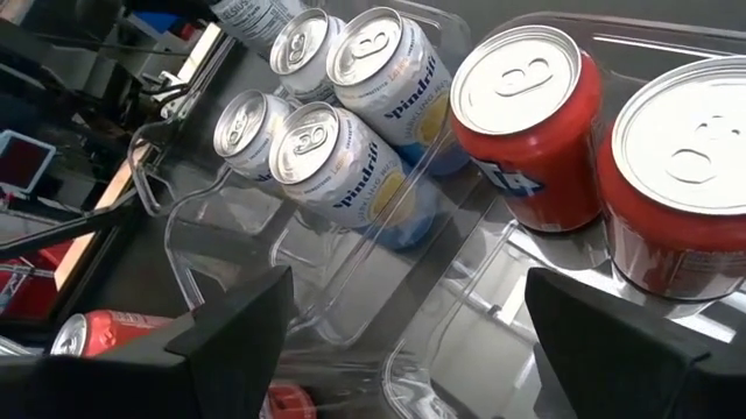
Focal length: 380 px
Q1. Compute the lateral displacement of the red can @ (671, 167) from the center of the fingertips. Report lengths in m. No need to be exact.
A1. 0.08 m to the right.

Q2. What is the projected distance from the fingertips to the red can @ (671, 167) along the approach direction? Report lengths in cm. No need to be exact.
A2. 2 cm.

